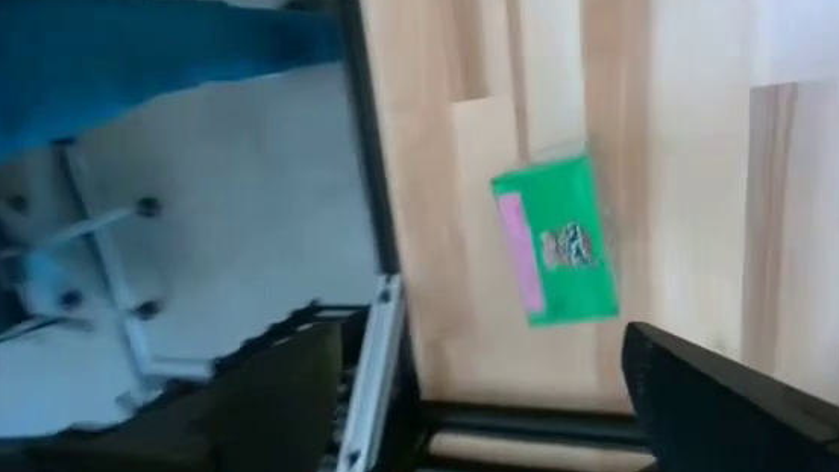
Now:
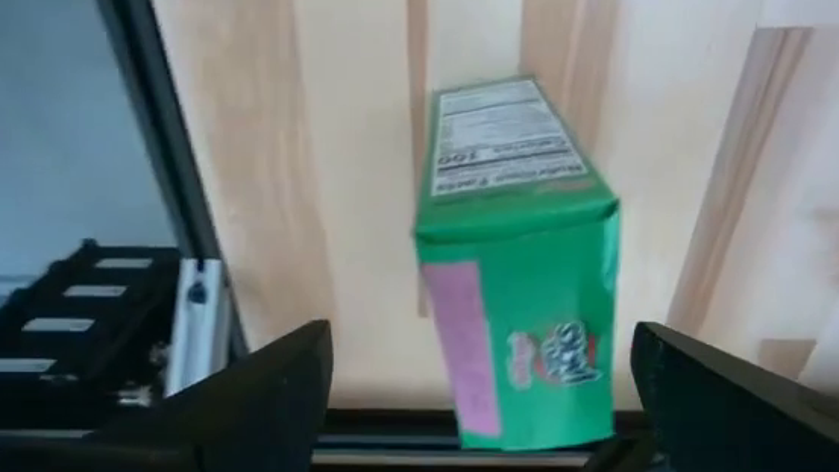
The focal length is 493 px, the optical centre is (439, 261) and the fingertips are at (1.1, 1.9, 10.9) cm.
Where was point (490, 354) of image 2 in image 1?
[532, 248]
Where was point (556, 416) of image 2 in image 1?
[575, 291]
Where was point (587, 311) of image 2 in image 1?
[578, 216]
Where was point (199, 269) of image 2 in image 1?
[387, 281]
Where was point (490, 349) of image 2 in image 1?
[531, 245]
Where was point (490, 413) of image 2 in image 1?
[537, 292]
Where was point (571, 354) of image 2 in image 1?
[575, 243]
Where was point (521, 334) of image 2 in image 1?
[546, 232]
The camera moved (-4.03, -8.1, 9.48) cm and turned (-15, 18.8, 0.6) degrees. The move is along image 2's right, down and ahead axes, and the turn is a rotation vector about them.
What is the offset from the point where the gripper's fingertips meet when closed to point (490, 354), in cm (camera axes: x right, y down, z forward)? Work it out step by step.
Match in image 1: (532, 248)
Lens distortion: small
Without the rotation = (532, 248) rotated by (15, -18.8, -0.6) degrees = (367, 114)
Disparity in y = 114 - 354 = -240 px
Pixels from centre = 114 - 261 = -147 px
Depth = (focal length * move down - pixels from centre * move ahead) / disparity = (493 * (-8.1) - (-147) * 9.48) / (-240) = (-3993.3 - (-1393.56)) / (-240) = -2599.74 / (-240) = 10.8 cm
Right of the camera = (x - centre x) * depth / focal length = (490 - 439) * 10.8 / 493 = 1.1 cm
Down from the camera = (y - centre y) * depth / focal length = (354 - 261) * 10.8 / 493 = 2.0 cm
From the fingertips = (right, down, depth) - fingertips = (1.1, 2.0, 10.8) - (1.1, 1.9, 10.9) = (0.0, 0.1, -0.1) cm
Is that point where the fingertips would close? yes
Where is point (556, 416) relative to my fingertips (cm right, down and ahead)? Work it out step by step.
Match in image 1: (575, 291)
Lens distortion: small
Without the rotation = (575, 291) rotated by (15, -18.8, -0.6) degrees = (410, 160)
Disparity in y = 160 - 416 = -256 px
Pixels from centre = 160 - 261 = -101 px
Depth = (focal length * move down - pixels from centre * move ahead) / disparity = (493 * (-8.1) - (-101) * 9.48) / (-256) = (-3993.3 - (-957.48)) / (-256) = -3035.82 / (-256) = 11.9 cm
Right of the camera = (x - centre x) * depth / focal length = (556 - 439) * 11.9 / 493 = 2.8 cm
Down from the camera = (y - centre y) * depth / focal length = (416 - 261) * 11.9 / 493 = 3.7 cm
From the fingertips = (right, down, depth) - fingertips = (2.8, 3.7, 11.9) - (1.1, 1.9, 10.9) = (1.7, 1.8, 1.0) cm
Is that point where the fingertips would close? no
